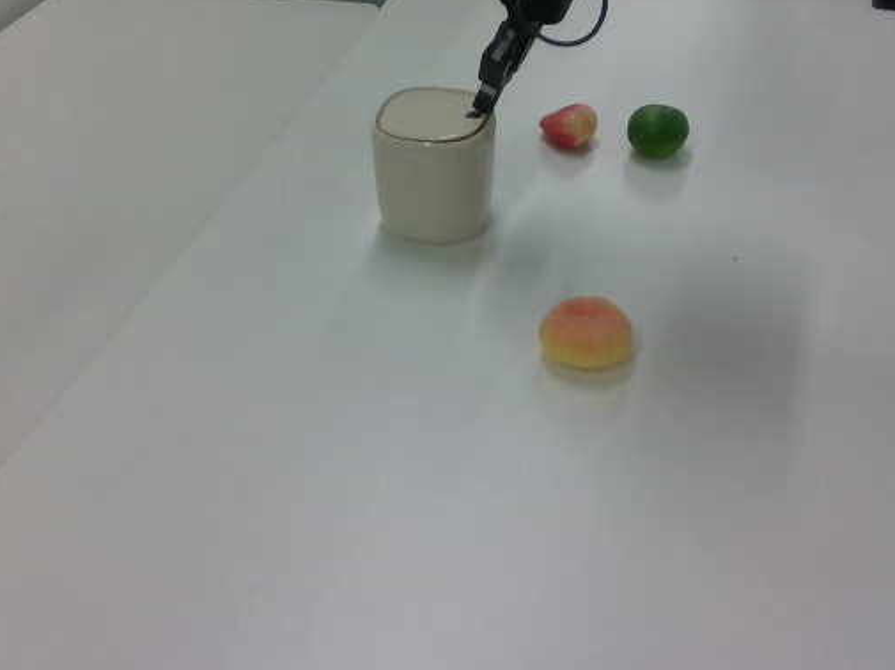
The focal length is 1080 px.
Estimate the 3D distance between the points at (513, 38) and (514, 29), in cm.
0.9
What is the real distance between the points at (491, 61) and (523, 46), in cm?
4.5
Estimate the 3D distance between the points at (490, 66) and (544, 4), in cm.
8.3
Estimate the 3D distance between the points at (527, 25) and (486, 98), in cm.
10.2
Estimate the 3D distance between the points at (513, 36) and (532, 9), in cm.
3.4
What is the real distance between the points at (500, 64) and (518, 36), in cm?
3.4
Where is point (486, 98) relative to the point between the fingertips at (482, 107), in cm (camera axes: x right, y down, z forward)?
0.1, -0.7, -2.2
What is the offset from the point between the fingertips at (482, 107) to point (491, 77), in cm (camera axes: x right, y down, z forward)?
0.3, -2.4, -5.6
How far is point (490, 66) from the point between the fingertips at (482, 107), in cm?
8.6
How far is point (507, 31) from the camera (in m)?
1.09
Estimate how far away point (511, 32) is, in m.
1.09
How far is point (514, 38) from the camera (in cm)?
108.3
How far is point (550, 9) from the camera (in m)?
1.07
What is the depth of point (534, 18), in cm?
107.3
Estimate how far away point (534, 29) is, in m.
1.12
